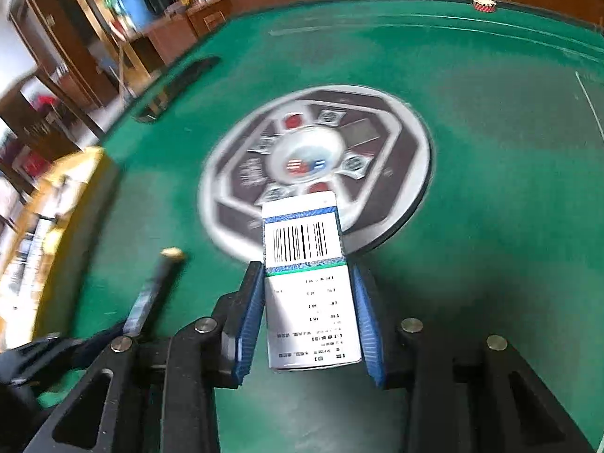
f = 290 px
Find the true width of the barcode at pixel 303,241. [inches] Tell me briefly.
For the barcode at pixel 303,241, the width is 0.9 inches.
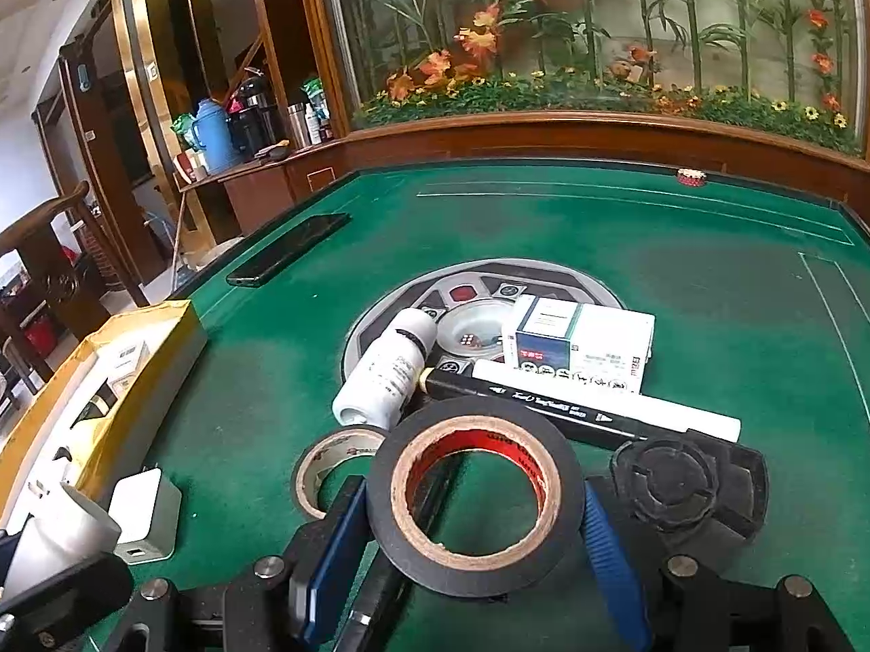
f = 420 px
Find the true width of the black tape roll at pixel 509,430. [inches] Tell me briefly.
For the black tape roll at pixel 509,430, the width is 2.4 inches.
